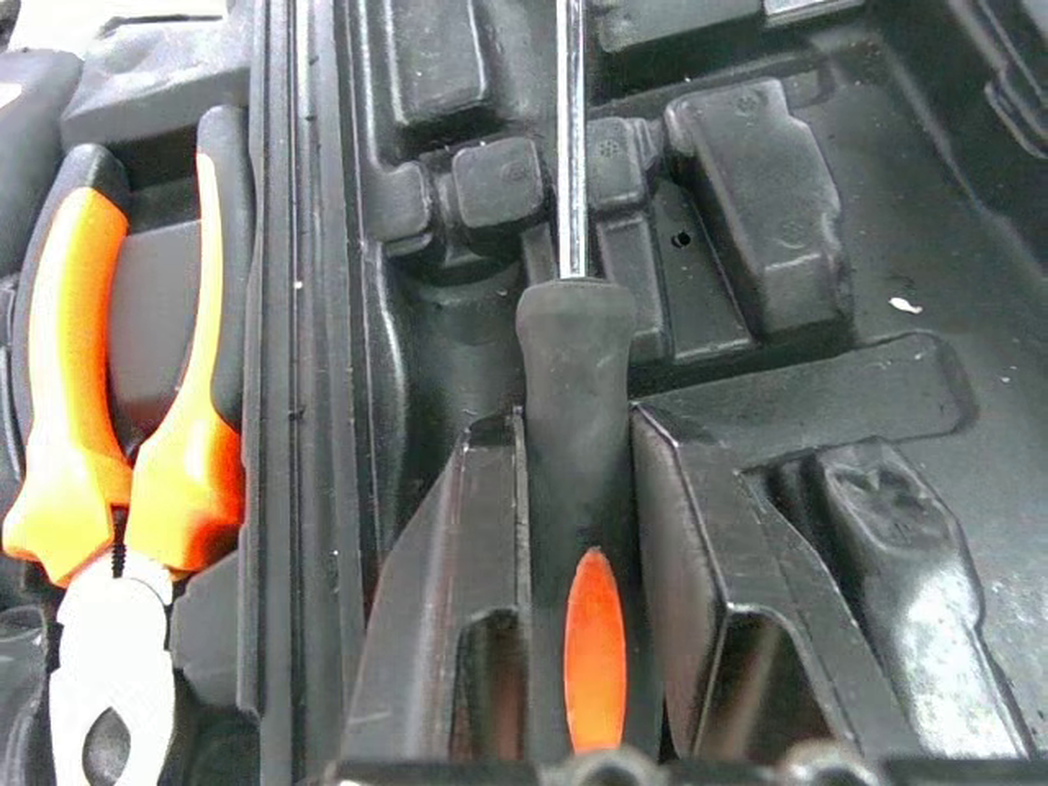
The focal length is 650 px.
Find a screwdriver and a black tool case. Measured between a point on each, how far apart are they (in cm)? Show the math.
Screwdriver: pixel (577, 318), depth ≈ 9.1 cm
Black tool case: pixel (821, 171), depth ≈ 11.1 cm
Offset in the image plane ≈ 5.2 cm
Depth offset = 11.1 − 9.1 = 2.0 cm
Total distance = √(offset in the image plane² + depth offset²) = √(5.2² + 2.0²) = 5.6 cm
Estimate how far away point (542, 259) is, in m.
0.120
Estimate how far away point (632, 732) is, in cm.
8.6
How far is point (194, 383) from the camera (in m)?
0.117
